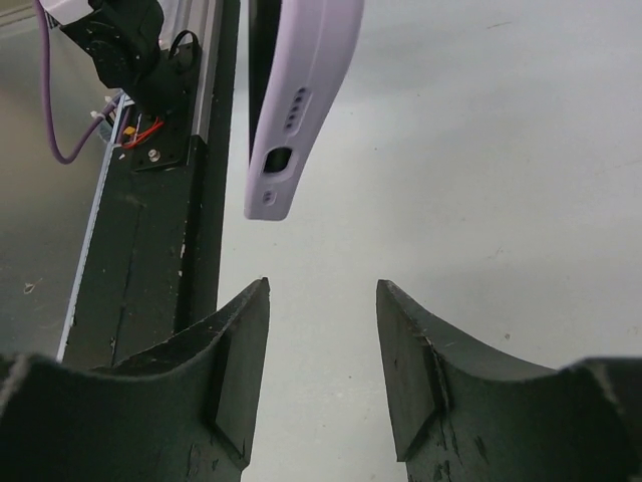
In camera coordinates, the spot at pixel 532,85 has a depth of 380 mm.
The distance between the camera and the spot at pixel 213,93 comes out to 500 mm.
Measured from the camera, the spot at pixel 335,432 is 297 mm away.
From the viewpoint of this photo, the spot at pixel 339,331 is 328 mm away.
The distance between the camera and the spot at pixel 618,92 comes out to 354 mm.
Along the camera's viewing axis, the spot at pixel 113,421 is 48 mm out.
Looking through the camera, the spot at pixel 176,314 is about 370 mm away.
